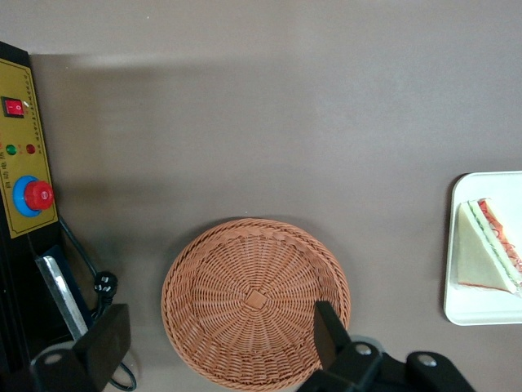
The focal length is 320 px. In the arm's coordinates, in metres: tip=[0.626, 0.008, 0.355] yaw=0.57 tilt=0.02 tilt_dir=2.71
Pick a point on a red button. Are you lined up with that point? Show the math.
Red button: at (28, 196)
Going straight down, the gripper lands at: (257, 200)
Error right in the image ≈ -0.309 m
Error up in the image ≈ 0.020 m
Image right, in the arm's axes = (cos(yaw), sin(yaw)) = (cos(0.57), sin(0.57)) = (0.842, 0.540)
Image up, in the arm's axes = (-sin(yaw), cos(yaw)) = (-0.540, 0.842)
Move = error right × image right + error up × image up = -0.309 × (0.842, 0.540) + 0.020 × (-0.540, 0.842) = (-0.271, -0.150) m
Target = tip + move = (0.626, 0.008) + (-0.271, -0.150) = (0.355, -0.142) m
Distance to move = √((-0.271)² + (-0.150)²) = 0.310 m
Lined up (within 0.02 m)? 0.310 ≥ 0.02, so no
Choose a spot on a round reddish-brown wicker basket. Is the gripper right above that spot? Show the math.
Round reddish-brown wicker basket: at (255, 298)
Going straight down, the gripper lands at: (257, 200)
Error right in the image ≈ -0.004 m
Error up in the image ≈ -0.166 m
Image right, in the arm's axes = (cos(yaw), sin(yaw)) = (cos(0.57), sin(0.57)) = (0.842, 0.540)
Image up, in the arm's axes = (-sin(yaw), cos(yaw)) = (-0.540, 0.842)
Move = error right × image right + error up × image up = -0.004 × (0.842, 0.540) + (-0.166) × (-0.540, 0.842) = (0.086, -0.142) m
Target = tip + move = (0.626, 0.008) + (0.086, -0.142) = (0.712, -0.134) m
Distance to move = √(0.086² + (-0.142)²) = 0.166 m
Lined up (within 0.02 m)? 0.166 ≥ 0.02, so no
